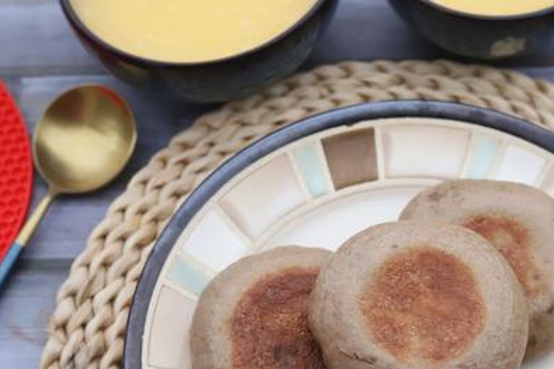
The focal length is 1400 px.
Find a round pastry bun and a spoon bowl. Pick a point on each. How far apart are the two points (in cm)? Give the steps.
Round pastry bun: at (419, 323), depth ≈ 46.5 cm
Spoon bowl: at (83, 140), depth ≈ 58.3 cm
Gap across the image ≈ 15.6 cm
Depth gap = 58.3 - 46.5 = 11.8 cm
Straight-line distance = √(gap across the image² + depth gap²) = √(15.6² + 11.8²) = 19.6 cm
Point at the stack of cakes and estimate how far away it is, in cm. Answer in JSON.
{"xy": [408, 358], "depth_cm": 45.7}
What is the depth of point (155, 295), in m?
0.509
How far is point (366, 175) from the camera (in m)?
0.543
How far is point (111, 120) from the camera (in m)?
0.585
